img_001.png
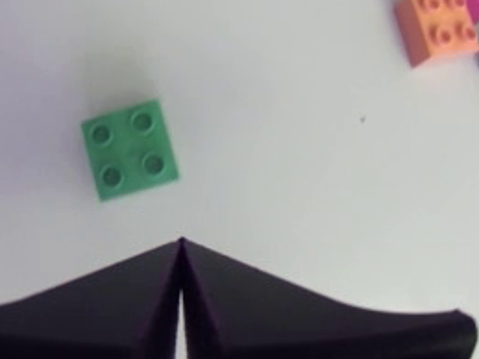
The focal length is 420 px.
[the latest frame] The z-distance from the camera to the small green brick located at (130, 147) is 15 centimeters.
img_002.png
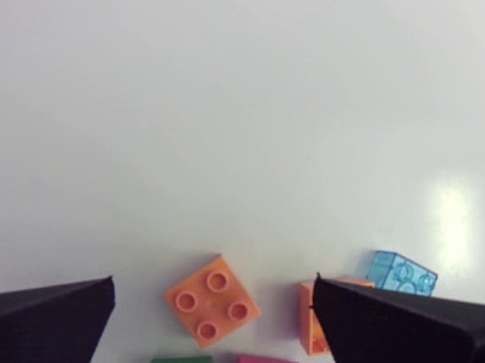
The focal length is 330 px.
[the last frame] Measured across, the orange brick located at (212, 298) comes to 3 centimeters.
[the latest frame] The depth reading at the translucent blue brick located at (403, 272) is 13 centimeters.
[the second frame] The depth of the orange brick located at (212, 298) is 14 centimeters.
